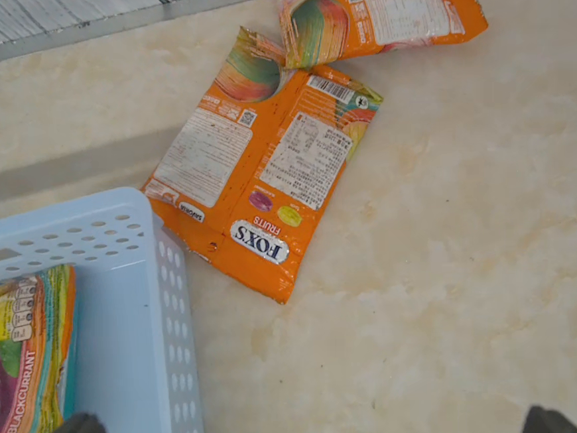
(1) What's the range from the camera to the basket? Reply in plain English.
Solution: Depth: 28.0 centimeters.
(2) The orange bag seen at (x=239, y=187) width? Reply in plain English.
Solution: Just about 12.9 centimeters.
